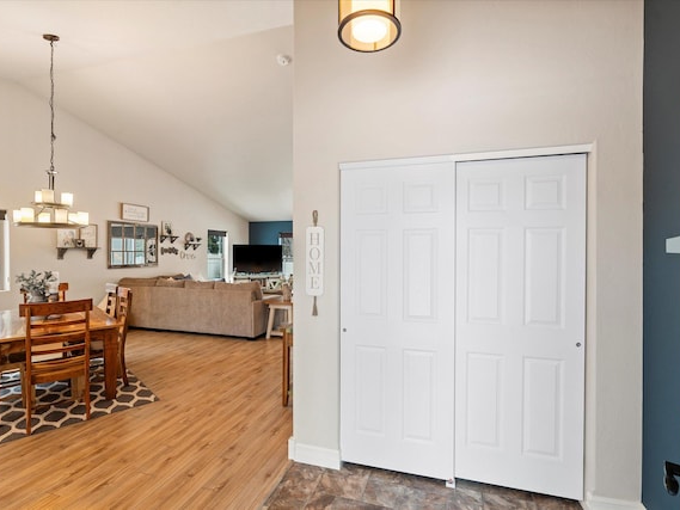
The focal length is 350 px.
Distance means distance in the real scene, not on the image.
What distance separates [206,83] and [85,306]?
10.9ft

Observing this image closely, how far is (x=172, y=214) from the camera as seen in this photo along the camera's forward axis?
783cm

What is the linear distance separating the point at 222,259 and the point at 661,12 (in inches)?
372

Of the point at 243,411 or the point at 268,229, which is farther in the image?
the point at 268,229

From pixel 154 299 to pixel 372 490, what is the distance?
17.1 ft

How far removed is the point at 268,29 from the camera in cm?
363

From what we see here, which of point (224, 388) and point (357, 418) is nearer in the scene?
point (357, 418)

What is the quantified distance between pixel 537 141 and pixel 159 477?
3.00 meters

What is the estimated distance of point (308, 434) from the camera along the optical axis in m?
2.37

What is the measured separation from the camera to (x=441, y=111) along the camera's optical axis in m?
2.08

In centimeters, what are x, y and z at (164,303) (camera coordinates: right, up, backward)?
(-296, -82, -598)

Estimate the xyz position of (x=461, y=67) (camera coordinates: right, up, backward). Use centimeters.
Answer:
(71, 110, -204)

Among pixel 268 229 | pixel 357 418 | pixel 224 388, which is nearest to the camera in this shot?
pixel 357 418

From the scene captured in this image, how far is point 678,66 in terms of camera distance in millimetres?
1487

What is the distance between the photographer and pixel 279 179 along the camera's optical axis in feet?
24.5

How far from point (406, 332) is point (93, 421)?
2687 millimetres

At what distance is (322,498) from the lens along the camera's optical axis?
201cm

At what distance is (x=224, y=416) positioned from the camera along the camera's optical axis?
118 inches

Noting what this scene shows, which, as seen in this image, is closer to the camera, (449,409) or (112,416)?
(449,409)

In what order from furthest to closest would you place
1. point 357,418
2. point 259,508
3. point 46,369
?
point 46,369
point 357,418
point 259,508

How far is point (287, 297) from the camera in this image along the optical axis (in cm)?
558

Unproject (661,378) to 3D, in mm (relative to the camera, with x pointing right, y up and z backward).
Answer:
(1524, -583, -1636)

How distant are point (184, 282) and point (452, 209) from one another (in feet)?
16.8
